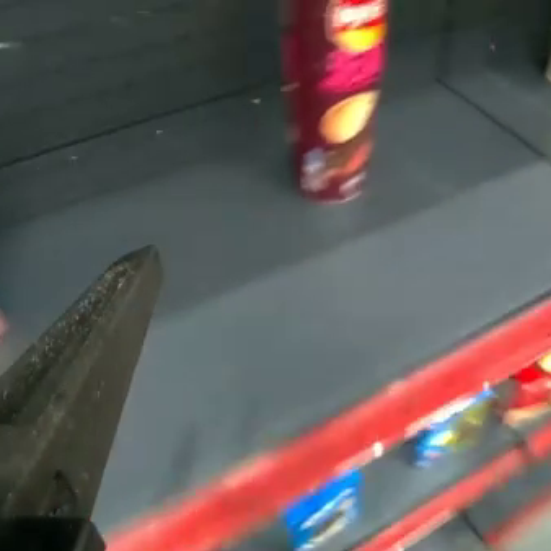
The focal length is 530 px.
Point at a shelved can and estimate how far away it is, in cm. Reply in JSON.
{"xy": [335, 33], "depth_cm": 34.8}
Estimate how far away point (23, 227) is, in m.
0.424
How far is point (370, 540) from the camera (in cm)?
66.2
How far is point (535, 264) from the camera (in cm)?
40.3
